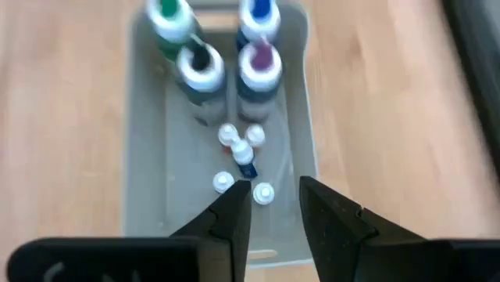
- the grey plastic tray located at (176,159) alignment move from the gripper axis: Left 83 mm / down 46 mm.
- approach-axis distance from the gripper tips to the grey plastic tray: 127 mm.
